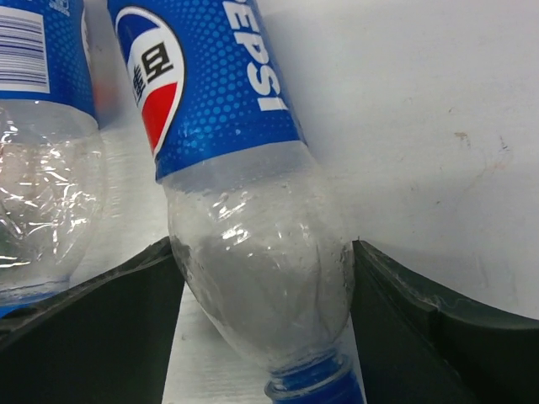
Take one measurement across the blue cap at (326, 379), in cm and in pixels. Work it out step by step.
Real size ≈ 2.7 cm
Edge pixels: (277, 379), (356, 379)
Size in the image = 356 - 277 = 79 px
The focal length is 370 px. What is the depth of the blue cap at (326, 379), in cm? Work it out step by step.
Depth = focal length × real size / size in the image = 370 × 2.7 / 79 = 12.6 cm
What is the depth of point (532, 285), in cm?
14.0
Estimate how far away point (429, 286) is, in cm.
9.4
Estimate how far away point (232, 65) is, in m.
0.115
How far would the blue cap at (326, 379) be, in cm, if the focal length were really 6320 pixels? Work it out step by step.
Depth = focal length × real size / size in the image = 6320 × 2.7 / 79 = 216.0 cm
